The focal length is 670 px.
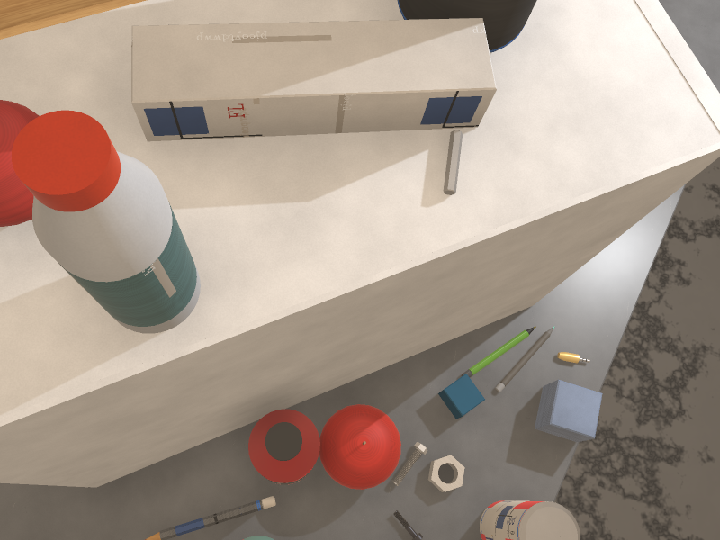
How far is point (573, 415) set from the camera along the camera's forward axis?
0.68 meters

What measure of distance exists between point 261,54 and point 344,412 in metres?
0.39

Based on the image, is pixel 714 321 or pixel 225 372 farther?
pixel 714 321

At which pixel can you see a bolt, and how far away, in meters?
(409,463), 0.685 meters

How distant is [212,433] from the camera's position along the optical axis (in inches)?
25.37

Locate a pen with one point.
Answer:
(524,360)

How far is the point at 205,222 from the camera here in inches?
14.22

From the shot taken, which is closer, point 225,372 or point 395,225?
point 395,225

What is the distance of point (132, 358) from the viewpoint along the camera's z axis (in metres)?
0.33

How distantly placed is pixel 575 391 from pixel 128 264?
550mm

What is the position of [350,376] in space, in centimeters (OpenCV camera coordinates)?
(-1.0, 10.8, 67.8)

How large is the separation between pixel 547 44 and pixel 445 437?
0.43 m

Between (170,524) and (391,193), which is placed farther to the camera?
(170,524)

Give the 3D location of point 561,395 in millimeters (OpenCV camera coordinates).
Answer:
(206, 129, 683)

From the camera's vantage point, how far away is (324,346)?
1.547 feet

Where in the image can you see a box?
(310, 77)

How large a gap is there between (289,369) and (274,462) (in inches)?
4.20

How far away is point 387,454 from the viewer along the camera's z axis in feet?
2.06

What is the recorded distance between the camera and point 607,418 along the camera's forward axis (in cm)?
141.7

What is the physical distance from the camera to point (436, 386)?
28.44 inches
